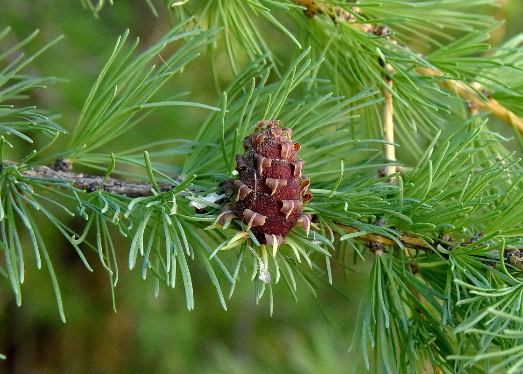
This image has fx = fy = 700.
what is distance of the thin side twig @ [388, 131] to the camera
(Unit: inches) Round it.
Approximately 7 inches
